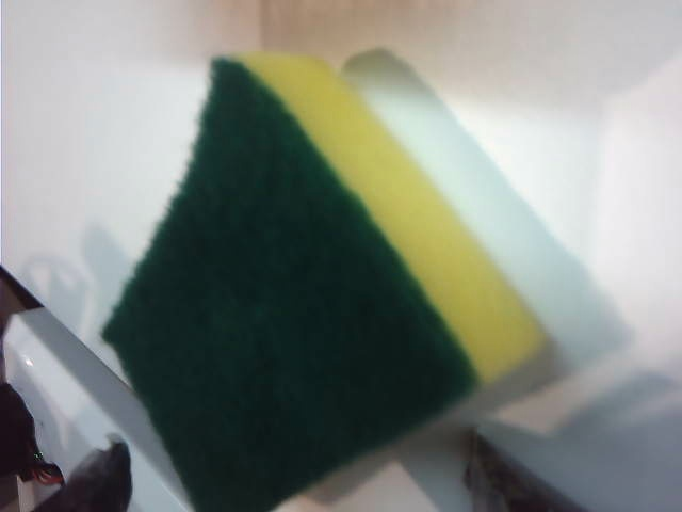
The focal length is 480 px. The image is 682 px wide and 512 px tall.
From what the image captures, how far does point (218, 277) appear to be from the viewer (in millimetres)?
105

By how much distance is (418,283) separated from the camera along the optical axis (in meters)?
0.074

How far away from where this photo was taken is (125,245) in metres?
0.194

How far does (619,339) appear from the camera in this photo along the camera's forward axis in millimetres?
79

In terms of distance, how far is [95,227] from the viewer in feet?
0.685

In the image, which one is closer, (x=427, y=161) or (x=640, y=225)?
(x=640, y=225)

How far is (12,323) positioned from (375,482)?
352mm

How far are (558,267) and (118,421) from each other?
0.268m

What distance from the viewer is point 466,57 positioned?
0.087 m

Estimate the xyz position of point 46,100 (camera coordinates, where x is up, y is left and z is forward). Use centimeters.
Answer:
(6.8, 13.3, 21.6)

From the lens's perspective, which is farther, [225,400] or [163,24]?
[163,24]

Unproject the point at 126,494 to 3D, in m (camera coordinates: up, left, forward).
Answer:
(-0.045, 0.042, 0.092)

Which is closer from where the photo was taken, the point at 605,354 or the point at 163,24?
the point at 605,354

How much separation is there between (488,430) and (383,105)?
0.070m

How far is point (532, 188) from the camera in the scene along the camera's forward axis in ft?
0.275

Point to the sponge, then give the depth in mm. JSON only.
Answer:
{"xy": [310, 310], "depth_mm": 88}

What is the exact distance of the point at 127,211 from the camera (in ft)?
0.612

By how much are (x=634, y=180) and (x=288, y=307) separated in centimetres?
6.1
